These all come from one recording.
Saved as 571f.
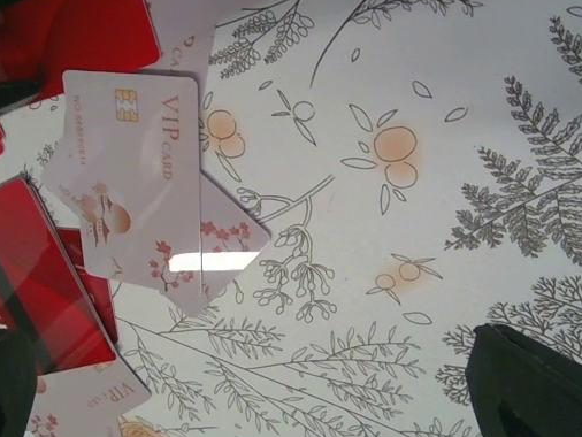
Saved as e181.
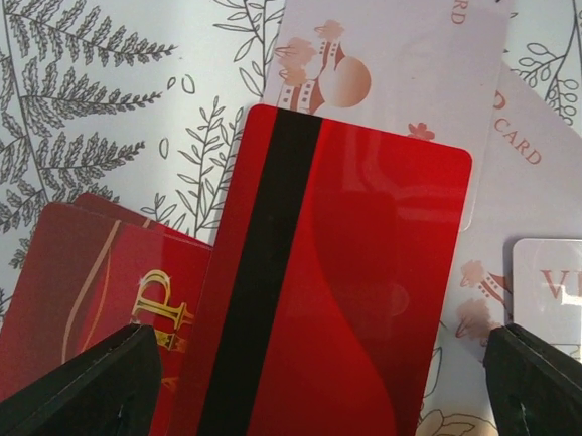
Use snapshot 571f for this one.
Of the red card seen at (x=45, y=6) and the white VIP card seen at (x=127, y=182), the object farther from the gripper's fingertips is the red card.
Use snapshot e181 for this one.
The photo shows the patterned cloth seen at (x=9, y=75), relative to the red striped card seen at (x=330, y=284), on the left.
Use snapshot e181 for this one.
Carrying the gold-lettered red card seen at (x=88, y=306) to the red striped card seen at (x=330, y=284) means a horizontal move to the right in the frame.
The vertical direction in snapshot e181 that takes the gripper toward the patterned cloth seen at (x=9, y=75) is up.
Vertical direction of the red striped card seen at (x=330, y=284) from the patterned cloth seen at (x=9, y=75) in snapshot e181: down
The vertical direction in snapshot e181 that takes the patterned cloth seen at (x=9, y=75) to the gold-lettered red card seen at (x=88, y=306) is down.
